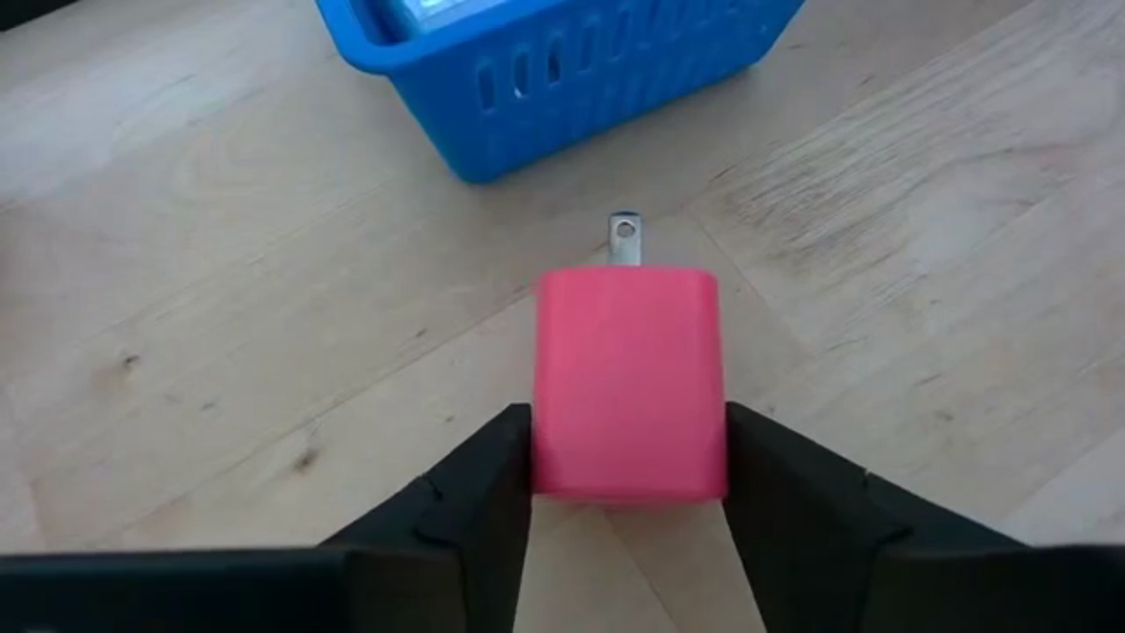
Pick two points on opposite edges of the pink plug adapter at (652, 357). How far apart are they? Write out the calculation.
Actual size ≈ 3.0 cm
Endpoints: (536, 361), (720, 355)
Size in the image = sqrt((720 - 536)^2 + (361 - 355)^2) = 184 px
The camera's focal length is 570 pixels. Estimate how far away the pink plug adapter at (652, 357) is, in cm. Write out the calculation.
Distance = focal length * actual size / size in the image = 570 * 3.0 / 184 = 9.3 cm
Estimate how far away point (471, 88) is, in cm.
10.6
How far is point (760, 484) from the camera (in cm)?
8.4
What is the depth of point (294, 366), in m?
0.126
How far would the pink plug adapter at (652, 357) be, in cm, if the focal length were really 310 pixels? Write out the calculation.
Distance = focal length * actual size / size in the image = 310 * 3.0 / 184 = 5.1 cm
